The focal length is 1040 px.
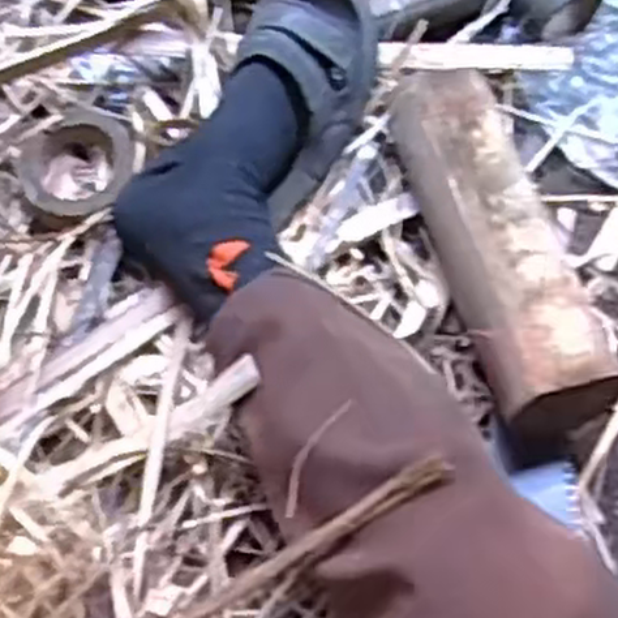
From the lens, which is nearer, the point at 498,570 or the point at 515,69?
the point at 498,570

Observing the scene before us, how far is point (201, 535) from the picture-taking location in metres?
0.658

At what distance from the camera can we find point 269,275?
63.0 centimetres

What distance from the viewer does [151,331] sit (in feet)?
2.364

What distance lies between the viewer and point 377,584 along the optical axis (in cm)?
50.2

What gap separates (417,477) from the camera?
0.522 meters

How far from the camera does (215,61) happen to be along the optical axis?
2.719 feet

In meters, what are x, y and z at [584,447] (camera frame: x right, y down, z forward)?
(0.193, 0.097, 0.722)

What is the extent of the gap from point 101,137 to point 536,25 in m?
0.376

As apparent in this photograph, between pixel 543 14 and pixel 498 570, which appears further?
pixel 543 14

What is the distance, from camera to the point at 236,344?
647 millimetres

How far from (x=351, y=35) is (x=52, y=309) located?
306 millimetres

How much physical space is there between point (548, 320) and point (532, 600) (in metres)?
0.268

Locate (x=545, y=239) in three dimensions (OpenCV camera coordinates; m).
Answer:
(0.165, -0.049, 0.718)

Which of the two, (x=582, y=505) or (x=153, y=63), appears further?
(x=153, y=63)

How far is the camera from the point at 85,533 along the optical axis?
24.52 inches

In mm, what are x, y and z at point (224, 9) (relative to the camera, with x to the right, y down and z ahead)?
(-67, -241, 833)

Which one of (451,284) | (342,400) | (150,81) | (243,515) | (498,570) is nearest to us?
(498,570)

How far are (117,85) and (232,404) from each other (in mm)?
326

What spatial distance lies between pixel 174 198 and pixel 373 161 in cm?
17.2

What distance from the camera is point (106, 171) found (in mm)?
816

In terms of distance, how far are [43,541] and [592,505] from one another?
1.188ft

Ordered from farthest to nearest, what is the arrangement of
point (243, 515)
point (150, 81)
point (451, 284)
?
1. point (150, 81)
2. point (451, 284)
3. point (243, 515)
